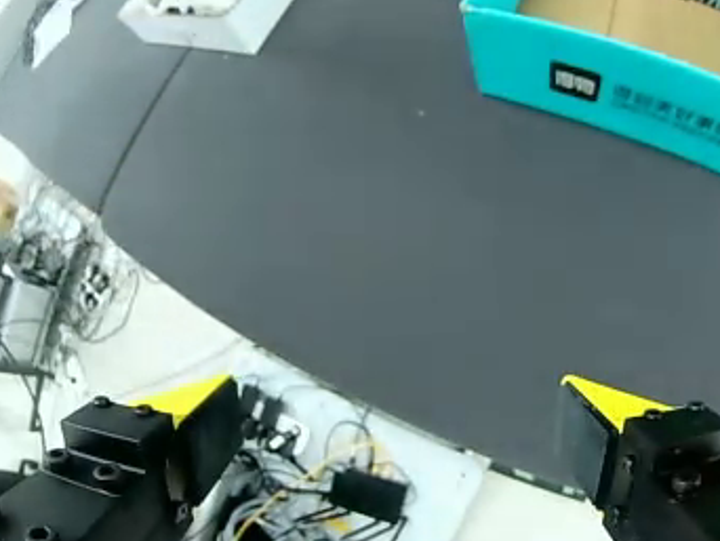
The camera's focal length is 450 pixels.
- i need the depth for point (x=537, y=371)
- Roughly 435 mm from the viewpoint.
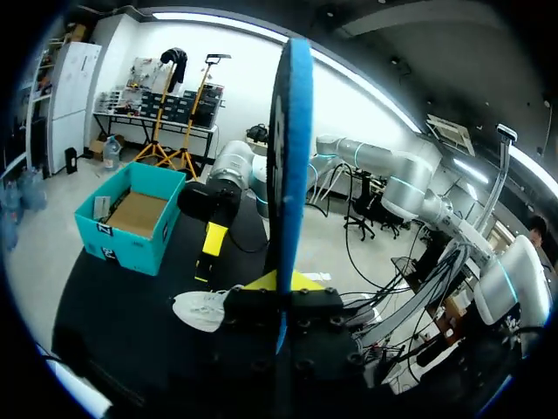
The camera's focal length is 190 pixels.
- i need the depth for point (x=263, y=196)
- Roughly 480 mm from the viewpoint.
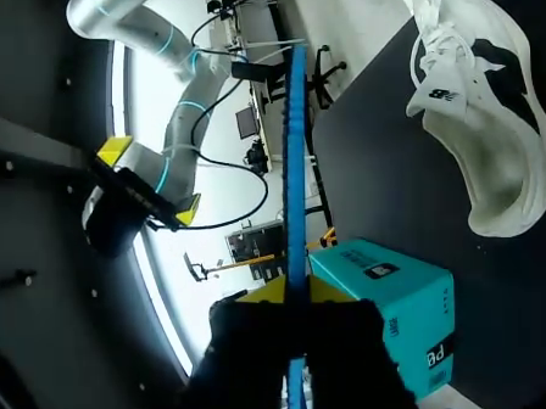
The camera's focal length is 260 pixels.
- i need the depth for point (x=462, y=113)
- Roughly 137 mm from the viewpoint.
